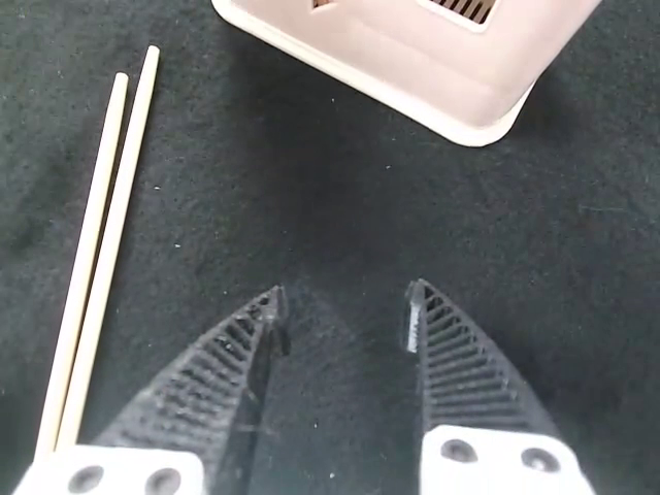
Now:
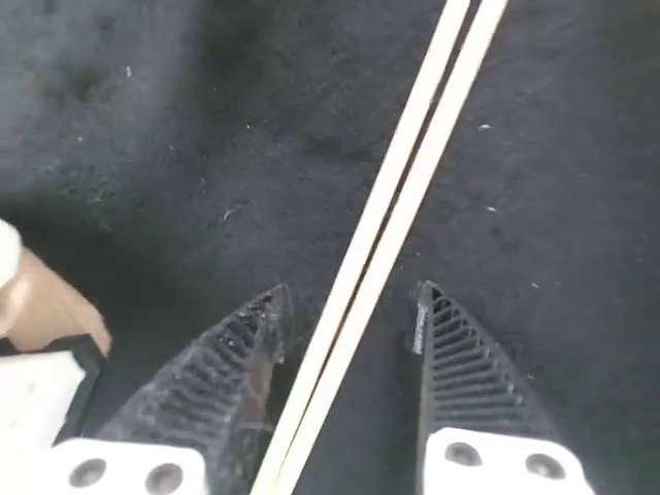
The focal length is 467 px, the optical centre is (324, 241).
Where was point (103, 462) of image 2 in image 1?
on the gripper
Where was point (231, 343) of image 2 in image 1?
on the gripper
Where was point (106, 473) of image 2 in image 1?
on the gripper
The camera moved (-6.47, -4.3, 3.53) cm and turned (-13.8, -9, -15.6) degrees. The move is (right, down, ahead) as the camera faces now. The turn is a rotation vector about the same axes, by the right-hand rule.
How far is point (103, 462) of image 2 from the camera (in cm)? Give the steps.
Match in image 1: it moves with the camera, so can't triangulate
Depth ≈ 7.6 cm
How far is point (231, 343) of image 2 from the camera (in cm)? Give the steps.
Match in image 1: it moves with the camera, so can't triangulate
Depth ≈ 10.7 cm
